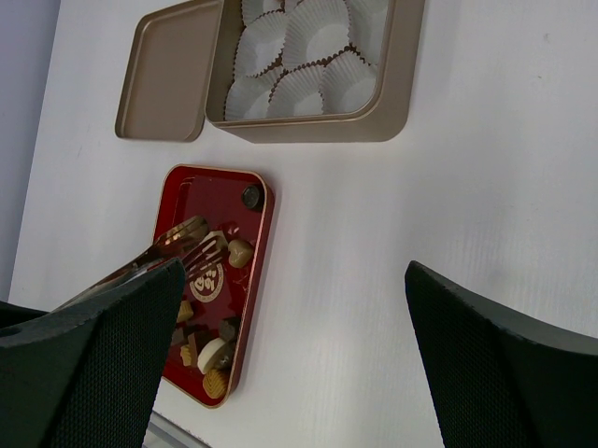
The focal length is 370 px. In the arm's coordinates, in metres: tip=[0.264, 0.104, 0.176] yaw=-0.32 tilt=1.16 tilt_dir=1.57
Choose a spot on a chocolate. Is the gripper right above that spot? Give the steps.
Chocolate: at (229, 326)
Spot straight below the gripper: (414, 279)
Error right in the picture ≈ -0.178 m
Error up in the picture ≈ -0.043 m
Picture right, in the arm's axes = (cos(yaw), sin(yaw)) = (cos(-0.32), sin(-0.32)) = (0.949, -0.315)
Picture up, in the arm's axes = (-sin(yaw), cos(yaw)) = (0.315, 0.949)
Move = error right * picture right + error up * picture up = -0.178 * (0.949, -0.315) + (-0.043) * (0.315, 0.949) = (-0.182, 0.015) m
Target = tip + move = (0.264, 0.104) + (-0.182, 0.015) = (0.082, 0.119) m
Distance to move = sqrt((-0.182)^2 + 0.015^2) = 0.183 m
Lined up (within 0.02 m)? 0.183 >= 0.02, so no
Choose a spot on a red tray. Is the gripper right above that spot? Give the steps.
Red tray: at (196, 190)
Spot straight below the gripper: (414, 279)
Error right in the picture ≈ -0.250 m
Error up in the picture ≈ 0.106 m
Picture right, in the arm's axes = (cos(yaw), sin(yaw)) = (cos(-0.32), sin(-0.32)) = (0.949, -0.315)
Picture up, in the arm's axes = (-sin(yaw), cos(yaw)) = (0.315, 0.949)
Move = error right * picture right + error up * picture up = -0.250 * (0.949, -0.315) + 0.106 * (0.315, 0.949) = (-0.204, 0.179) m
Target = tip + move = (0.264, 0.104) + (-0.204, 0.179) = (0.060, 0.283) m
Distance to move = sqrt((-0.204)^2 + 0.179^2) = 0.271 m
Lined up (within 0.02 m)? 0.271 >= 0.02, so no
